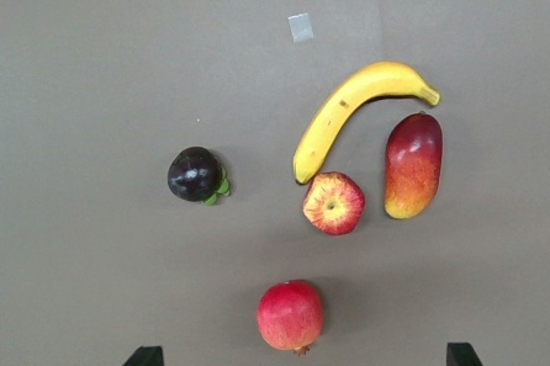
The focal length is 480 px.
Sorting the banana and the pomegranate by pixel x in descending order, which comes first, the pomegranate or the banana?
Answer:
the banana
In a mirrored copy of this image, which would be further left, the pomegranate or the banana?
Answer:
the banana
